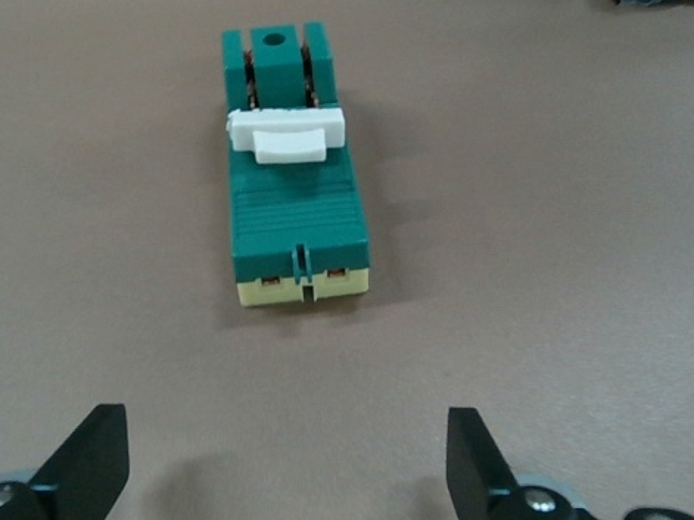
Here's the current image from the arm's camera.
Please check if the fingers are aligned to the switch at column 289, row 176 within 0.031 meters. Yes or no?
no
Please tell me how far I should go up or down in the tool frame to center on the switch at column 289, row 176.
The gripper should go 3.0 inches up.
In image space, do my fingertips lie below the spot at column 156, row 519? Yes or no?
No.
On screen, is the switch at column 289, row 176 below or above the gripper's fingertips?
The switch at column 289, row 176 appears above the gripper's fingertips in the 2D image.
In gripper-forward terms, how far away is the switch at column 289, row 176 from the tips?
Around 1.4 inches to go.
